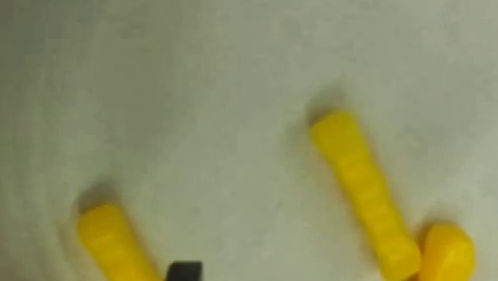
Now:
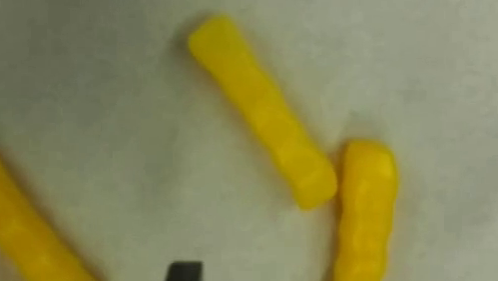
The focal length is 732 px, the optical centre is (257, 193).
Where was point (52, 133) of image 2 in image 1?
[172, 193]
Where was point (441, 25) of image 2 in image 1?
out of view
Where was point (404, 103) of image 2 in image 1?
[484, 195]
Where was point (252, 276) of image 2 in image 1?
out of view
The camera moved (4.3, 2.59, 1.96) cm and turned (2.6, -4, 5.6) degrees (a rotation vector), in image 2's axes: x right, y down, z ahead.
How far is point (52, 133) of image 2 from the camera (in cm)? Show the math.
Same point in image 1: (172, 193)
Lens distortion: small
Corrected for the turn = (172, 193) rotated by (-2.6, 4, -5.6) degrees = (225, 232)
Shift in x = 225 - 52 = 173 px
Pixels from centre = 225 - 257 = -32 px
Depth = (focal length * move right - pixels from centre * move ahead) / shift = (732 * 4.3 - (-32) * 1.96) / 173 = (3147.6 - (-62.72)) / 173 = 3210.32 / 173 = 18.6 cm
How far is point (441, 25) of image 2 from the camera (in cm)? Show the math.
Same point in image 1: out of view, so can't triangulate
Depth: about 18.2 cm
